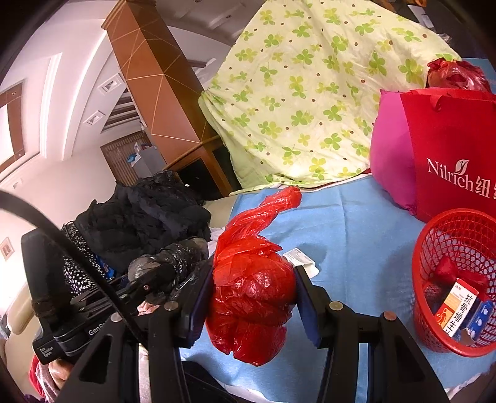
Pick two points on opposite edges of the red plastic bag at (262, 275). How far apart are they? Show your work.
Real size ≈ 5.0 cm
Opposite edges: (213, 269), (295, 280)
Size in the image = √((295 - 213)² + (280 - 269)²) = 83 px
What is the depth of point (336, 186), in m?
0.769
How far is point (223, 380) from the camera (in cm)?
30.1
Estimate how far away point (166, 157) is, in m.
1.228
